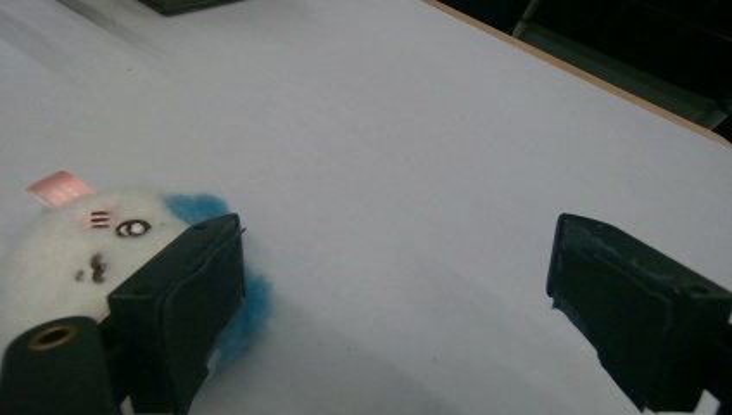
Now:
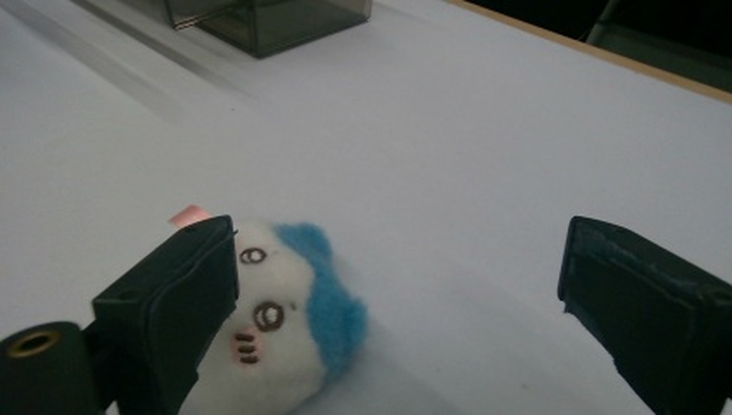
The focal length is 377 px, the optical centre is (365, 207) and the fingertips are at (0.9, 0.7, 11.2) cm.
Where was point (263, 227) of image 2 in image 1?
[150, 197]
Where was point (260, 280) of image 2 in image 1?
[140, 255]
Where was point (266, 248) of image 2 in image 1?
[151, 219]
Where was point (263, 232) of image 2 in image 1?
[149, 202]
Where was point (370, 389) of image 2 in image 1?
[272, 373]
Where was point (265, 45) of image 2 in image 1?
[173, 2]
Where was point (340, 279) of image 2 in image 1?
[244, 255]
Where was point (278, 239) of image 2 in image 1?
[168, 210]
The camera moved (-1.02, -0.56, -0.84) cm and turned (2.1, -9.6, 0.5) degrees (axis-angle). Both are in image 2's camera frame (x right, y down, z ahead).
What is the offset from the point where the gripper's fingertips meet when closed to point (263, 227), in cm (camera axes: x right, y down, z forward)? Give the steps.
Same point in image 1: (150, 197)
Lens distortion: small
With the camera's turn undone = (150, 197) rotated by (-2.1, 9.6, -0.5) degrees = (227, 213)
Shift in x = 227 − 263 = -36 px
Pixels from centre = 227 − 365 = -138 px
Depth = (focal length × move right − pixels from centre × move ahead) ÷ shift = (377 × (-1.02) − (-138) × (-0.84)) ÷ (-36) = (-384.54 − 115.92) ÷ (-36) = -500.46 ÷ (-36) = 13.9 cm
Right of the camera = (x − centre x) × depth ÷ focal length = (263 − 365) × 13.9 ÷ 377 = -3.8 cm
Down from the camera = (y − centre y) × depth ÷ focal length = (227 − 207) × 13.9 ÷ 377 = 0.7 cm
From the fingertips = (right, down, depth) − fingertips = (-3.8, 0.7, 13.9) − (0.9, 0.7, 11.2) = (-4.7, 0.0, 2.7) cm
Between the fingers? no
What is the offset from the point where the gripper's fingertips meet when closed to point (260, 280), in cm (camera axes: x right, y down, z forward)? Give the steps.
Same point in image 1: (140, 255)
Lens distortion: small
With the camera's turn undone = (140, 255) rotated by (-2.1, 9.6, -0.5) degrees = (218, 266)
Shift in x = 218 − 260 = -42 px
Pixels from centre = 218 − 365 = -147 px
Depth = (focal length × move right − pixels from centre × move ahead) ÷ shift = (377 × (-1.02) − (-147) × (-0.84)) ÷ (-42) = (-384.54 − 123.48) ÷ (-42) = -508.02 ÷ (-42) = 12.1 cm
Right of the camera = (x − centre x) × depth ÷ focal length = (260 − 365) × 12.1 ÷ 377 = -3.4 cm
Down from the camera = (y − centre y) × depth ÷ focal length = (280 − 207) × 12.1 ÷ 377 = 2.3 cm
From the fingertips = (right, down, depth) − fingertips = (-3.4, 2.3, 12.1) − (0.9, 0.7, 11.2) = (-4.3, 1.6, 0.9) cm
Between the fingers? no
